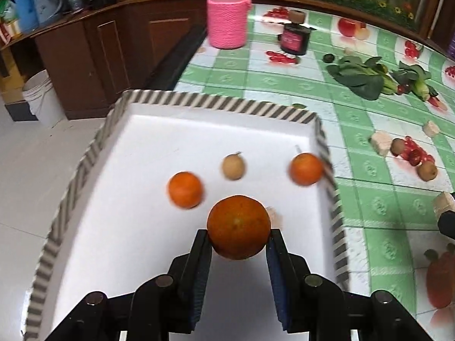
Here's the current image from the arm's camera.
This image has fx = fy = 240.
1. In a nearest-first ordering of the pink knit-sleeved jar and the brownish round fruit seen at (x=233, y=166) by distance from the camera, would placing the brownish round fruit seen at (x=233, y=166) second be correct or wrong?
a: correct
b: wrong
b
2. If a horizontal line sweeps down the photo from its top edge, which would it touch first, the pink knit-sleeved jar or the brownish round fruit seen at (x=233, y=166)?
a: the brownish round fruit
b: the pink knit-sleeved jar
b
3. If depth is the z coordinate along the optical axis, pointing away from the lens, is the depth of the pink knit-sleeved jar higher than that of the brownish round fruit seen at (x=233, y=166)?
a: no
b: yes
b
4. Which of the brownish round fruit seen at (x=233, y=166) or the pink knit-sleeved jar leaves more empty space between itself and the top of the image?
a: the pink knit-sleeved jar
b: the brownish round fruit
b
5. Where should a highlight box go to cover the white tray seen at (x=157, y=139), left or right?
a: right
b: left
b
